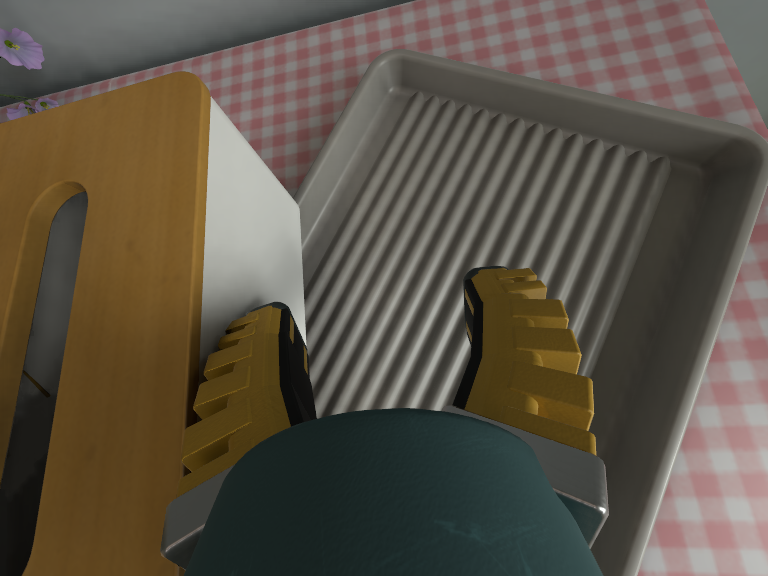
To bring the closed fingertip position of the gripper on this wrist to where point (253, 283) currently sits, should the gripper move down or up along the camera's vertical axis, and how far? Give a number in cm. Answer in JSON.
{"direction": "up", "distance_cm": 1.8}

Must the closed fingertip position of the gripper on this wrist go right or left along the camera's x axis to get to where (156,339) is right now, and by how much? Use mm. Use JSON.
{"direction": "left", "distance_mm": 72}

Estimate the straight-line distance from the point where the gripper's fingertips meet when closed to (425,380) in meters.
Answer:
0.113

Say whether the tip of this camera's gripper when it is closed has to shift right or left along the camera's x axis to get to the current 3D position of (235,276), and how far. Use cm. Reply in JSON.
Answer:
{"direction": "left", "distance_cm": 6.1}

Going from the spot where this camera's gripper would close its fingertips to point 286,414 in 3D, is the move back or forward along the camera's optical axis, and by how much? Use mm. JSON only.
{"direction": "back", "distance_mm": 47}

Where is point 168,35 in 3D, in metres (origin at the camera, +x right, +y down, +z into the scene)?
(-0.259, -0.304, 0.334)

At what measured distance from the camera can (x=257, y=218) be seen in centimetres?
14.1

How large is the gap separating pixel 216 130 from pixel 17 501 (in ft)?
0.628

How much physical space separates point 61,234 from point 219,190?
125mm

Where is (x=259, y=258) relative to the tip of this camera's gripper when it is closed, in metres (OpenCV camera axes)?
(-0.061, -0.030, 0.020)

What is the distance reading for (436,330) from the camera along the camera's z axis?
0.712ft

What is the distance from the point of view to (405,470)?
0.118 ft

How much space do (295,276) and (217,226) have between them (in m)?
0.071

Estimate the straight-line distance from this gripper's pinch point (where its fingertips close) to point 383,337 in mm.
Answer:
110

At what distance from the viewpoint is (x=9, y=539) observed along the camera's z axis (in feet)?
0.405

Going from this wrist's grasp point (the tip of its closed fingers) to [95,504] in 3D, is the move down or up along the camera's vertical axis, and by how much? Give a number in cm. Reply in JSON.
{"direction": "down", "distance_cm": 4.7}

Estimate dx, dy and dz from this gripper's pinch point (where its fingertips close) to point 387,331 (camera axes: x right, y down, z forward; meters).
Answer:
(0.004, 0.019, 0.107)

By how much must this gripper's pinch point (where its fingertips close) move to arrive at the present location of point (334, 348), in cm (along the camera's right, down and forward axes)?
(-4.0, 3.4, 11.2)

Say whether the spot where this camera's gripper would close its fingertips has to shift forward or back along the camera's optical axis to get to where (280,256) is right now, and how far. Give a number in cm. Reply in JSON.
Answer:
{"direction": "forward", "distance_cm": 4.3}

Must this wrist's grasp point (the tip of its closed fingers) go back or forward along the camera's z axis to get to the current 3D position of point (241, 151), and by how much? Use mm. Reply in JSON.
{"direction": "forward", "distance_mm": 18}
